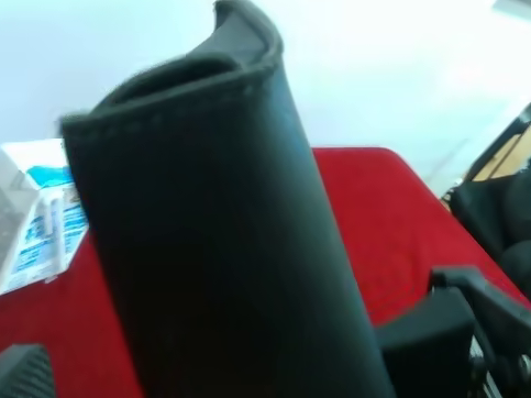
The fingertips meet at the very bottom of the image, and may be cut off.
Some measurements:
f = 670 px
Which way is the case located at [231, 283] from the gripper, left or right? left
